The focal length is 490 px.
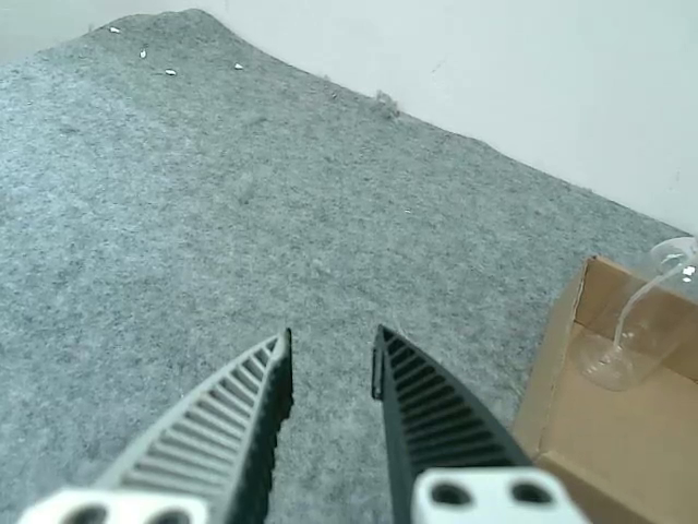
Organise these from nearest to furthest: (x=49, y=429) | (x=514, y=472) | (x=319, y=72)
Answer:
(x=514, y=472)
(x=49, y=429)
(x=319, y=72)

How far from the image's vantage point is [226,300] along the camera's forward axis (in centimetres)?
29.0

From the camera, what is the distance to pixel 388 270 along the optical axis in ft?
1.14

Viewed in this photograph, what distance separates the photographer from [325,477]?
0.769 feet

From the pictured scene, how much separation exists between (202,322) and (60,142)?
20.1 cm

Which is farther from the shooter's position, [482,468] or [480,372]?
[480,372]

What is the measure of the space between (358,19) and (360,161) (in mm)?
179

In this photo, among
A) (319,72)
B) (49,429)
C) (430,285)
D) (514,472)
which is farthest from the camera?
(319,72)

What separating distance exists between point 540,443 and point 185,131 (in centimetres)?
33.6

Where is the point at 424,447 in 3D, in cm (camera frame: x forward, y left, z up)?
(8.8, -1.4, -3.2)

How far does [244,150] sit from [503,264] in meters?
0.22

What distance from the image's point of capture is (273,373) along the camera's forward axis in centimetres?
10.9

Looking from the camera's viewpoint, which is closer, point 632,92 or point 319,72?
point 632,92

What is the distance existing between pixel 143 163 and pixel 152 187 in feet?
0.10

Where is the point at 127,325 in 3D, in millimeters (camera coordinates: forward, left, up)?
(271, 121, -33)

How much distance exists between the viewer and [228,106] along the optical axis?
435mm

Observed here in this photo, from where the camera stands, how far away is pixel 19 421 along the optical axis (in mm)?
232

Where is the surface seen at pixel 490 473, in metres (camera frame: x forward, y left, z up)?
(0.077, -0.022, -0.032)

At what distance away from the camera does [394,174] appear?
423mm

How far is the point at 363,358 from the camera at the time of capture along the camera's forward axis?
28.5 cm

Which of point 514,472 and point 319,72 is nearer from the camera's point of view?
point 514,472

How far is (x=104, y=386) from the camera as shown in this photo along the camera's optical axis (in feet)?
0.81

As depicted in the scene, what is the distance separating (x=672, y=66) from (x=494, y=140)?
0.532 feet
